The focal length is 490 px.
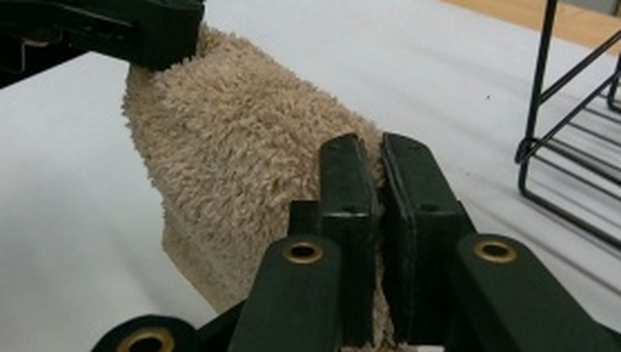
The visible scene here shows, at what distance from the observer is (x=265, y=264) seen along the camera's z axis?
69 millimetres

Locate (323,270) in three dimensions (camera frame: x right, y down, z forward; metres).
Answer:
(0.002, 0.013, 0.067)

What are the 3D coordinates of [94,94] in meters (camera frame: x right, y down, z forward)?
(-0.191, -0.073, 0.432)

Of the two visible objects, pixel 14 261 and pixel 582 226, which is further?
pixel 14 261

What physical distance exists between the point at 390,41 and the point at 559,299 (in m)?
0.391

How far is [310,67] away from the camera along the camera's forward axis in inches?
16.17

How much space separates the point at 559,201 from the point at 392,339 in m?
0.224

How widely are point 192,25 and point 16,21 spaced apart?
5.2cm

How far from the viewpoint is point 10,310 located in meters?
0.279

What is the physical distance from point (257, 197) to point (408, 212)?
0.048 m

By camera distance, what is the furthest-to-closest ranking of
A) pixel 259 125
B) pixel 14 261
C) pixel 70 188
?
pixel 70 188
pixel 14 261
pixel 259 125

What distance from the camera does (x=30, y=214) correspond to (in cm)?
33.2

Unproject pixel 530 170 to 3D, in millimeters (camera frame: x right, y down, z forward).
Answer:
(136, -3, 292)

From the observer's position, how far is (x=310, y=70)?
409 millimetres

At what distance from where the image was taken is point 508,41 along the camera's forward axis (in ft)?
1.294

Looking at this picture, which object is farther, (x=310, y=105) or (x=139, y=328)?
(x=310, y=105)

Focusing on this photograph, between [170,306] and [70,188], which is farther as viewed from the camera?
[70,188]

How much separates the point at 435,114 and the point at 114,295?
0.775ft

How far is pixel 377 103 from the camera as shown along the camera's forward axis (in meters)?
0.362

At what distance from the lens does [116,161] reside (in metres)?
0.359

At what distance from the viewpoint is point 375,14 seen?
464 mm

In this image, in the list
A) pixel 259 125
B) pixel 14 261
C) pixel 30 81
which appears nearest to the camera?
pixel 259 125

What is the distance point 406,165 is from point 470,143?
0.794ft
